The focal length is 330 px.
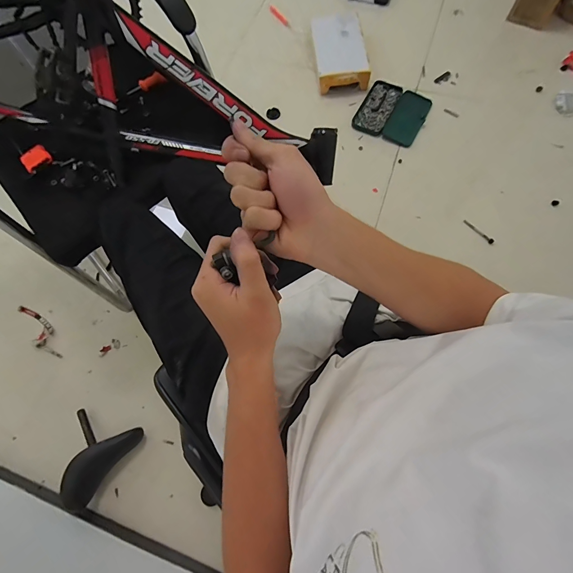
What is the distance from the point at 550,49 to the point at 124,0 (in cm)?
157.9

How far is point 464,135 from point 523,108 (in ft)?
0.888

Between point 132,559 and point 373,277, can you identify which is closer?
point 373,277

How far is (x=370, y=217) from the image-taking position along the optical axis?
1.177 meters

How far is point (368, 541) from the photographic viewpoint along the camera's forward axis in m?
0.205

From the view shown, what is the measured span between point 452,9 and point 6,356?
2.113 m

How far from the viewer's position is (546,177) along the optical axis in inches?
45.49

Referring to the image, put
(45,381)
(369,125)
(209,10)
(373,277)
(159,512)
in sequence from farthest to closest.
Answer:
(209,10), (369,125), (45,381), (159,512), (373,277)

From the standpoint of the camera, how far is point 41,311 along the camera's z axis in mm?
1093

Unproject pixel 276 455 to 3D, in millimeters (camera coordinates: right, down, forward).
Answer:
(-10, 159, 313)

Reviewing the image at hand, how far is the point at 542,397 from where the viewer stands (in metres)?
0.214

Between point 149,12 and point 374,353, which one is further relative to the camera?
point 149,12

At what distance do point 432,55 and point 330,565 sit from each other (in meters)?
1.684

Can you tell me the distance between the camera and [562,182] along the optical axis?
1151mm

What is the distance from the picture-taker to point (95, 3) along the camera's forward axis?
0.577 meters

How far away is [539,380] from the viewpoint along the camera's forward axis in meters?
0.226

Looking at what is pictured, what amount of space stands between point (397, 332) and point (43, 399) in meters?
1.084

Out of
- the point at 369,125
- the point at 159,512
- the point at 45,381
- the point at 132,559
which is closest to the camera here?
the point at 132,559

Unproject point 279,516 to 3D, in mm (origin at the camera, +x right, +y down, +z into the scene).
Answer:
(-6, 202, 293)

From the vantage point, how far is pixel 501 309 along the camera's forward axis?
32.2 centimetres

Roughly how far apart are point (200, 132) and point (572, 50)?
1498 millimetres

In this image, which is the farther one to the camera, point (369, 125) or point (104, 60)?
point (369, 125)

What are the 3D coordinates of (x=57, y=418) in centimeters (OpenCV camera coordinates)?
(-66.7, 38.3, 96.7)
